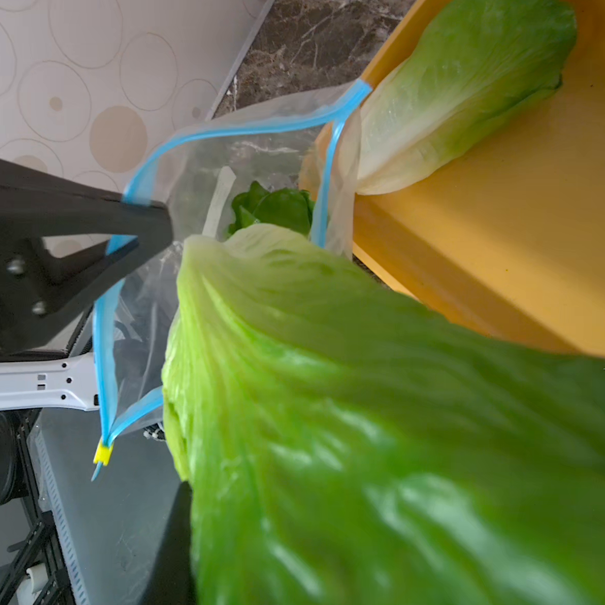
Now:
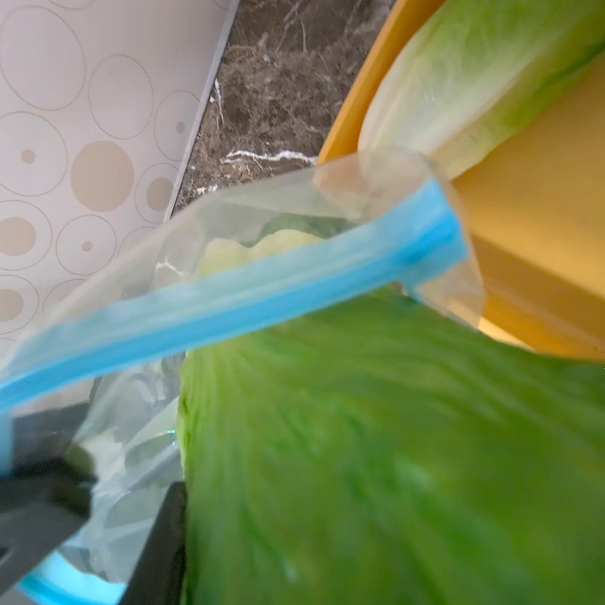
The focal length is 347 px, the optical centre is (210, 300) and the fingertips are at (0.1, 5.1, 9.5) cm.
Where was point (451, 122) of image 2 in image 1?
[405, 137]
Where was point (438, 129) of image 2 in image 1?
[393, 142]
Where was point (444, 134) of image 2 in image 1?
[399, 146]
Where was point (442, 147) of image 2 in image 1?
[397, 156]
